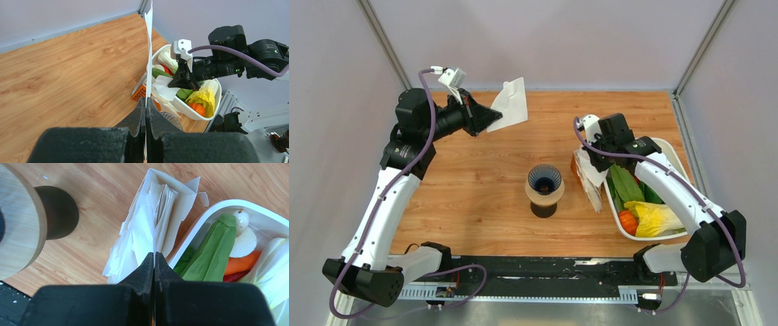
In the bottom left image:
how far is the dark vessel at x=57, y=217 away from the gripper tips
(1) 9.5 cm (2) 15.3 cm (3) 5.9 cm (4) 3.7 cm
(2) 15.3 cm

